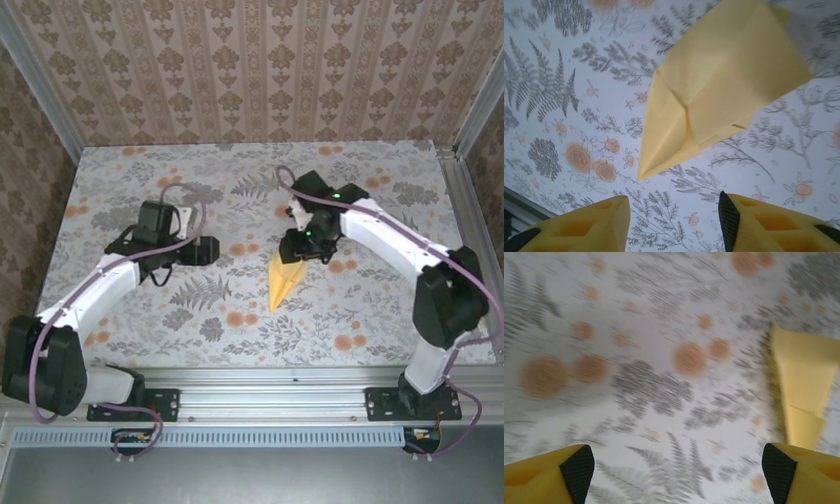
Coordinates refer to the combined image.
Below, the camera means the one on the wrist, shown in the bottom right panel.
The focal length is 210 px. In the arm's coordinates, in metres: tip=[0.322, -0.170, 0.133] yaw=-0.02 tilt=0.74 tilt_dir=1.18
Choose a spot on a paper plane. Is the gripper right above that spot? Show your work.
Paper plane: pixel (805, 373)
Where the gripper would land: (639, 438)
Error right in the image ≈ 0.205 m
Error up in the image ≈ 0.075 m
Image right, in the arm's axes = (cos(yaw), sin(yaw)) = (cos(-0.02), sin(-0.02)) = (1.000, -0.020)
Image up, in the arm's axes = (-sin(yaw), cos(yaw)) = (0.020, 1.000)
Move = error right · image right + error up · image up = 0.205 · (1.000, -0.020) + 0.075 · (0.020, 1.000) = (0.206, 0.071) m
Goal = tip + move = (0.322, -0.170) + (0.206, 0.071) = (0.528, -0.099) m
Length of the move = √(0.206² + 0.071²) = 0.218 m
Lined up (within 0.02 m)? 0.218 ≥ 0.02, so no
